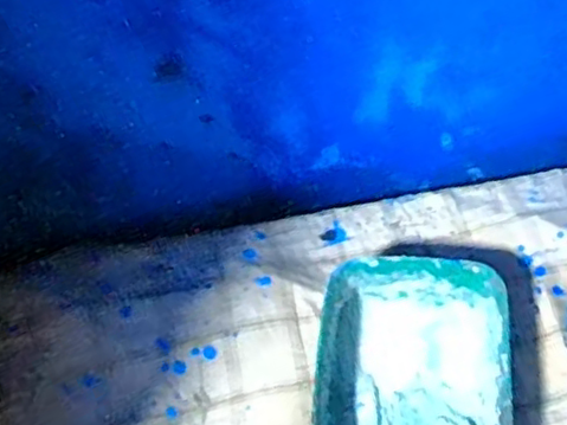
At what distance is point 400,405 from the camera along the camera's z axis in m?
0.602

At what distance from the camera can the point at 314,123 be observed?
690mm

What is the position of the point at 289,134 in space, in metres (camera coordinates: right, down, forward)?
(0.006, -0.071, 0.690)

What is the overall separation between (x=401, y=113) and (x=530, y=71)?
13.0cm

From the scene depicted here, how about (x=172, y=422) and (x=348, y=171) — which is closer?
(x=172, y=422)

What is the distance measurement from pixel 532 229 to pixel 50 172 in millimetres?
422

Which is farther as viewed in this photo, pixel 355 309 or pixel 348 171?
pixel 348 171

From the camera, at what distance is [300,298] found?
0.645 m

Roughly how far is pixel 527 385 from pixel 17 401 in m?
0.415

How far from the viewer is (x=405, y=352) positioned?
0.615 metres

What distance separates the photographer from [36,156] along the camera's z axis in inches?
25.21

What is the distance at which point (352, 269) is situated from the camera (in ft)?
1.945

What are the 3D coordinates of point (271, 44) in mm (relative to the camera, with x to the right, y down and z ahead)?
(-8, -134, 602)

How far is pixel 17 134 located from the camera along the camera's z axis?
618mm

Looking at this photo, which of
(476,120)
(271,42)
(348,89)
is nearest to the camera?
(271,42)

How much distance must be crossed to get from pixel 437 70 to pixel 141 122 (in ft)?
0.864

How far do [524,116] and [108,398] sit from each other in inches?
19.24

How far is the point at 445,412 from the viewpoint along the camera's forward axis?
595 millimetres

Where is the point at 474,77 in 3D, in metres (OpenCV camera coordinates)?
(0.179, -0.127, 0.688)

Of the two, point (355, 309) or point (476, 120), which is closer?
point (355, 309)

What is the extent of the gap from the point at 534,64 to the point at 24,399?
53.8cm

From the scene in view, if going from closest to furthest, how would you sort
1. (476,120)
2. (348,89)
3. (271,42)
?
1. (271,42)
2. (348,89)
3. (476,120)

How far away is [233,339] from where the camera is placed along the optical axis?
24.70 inches
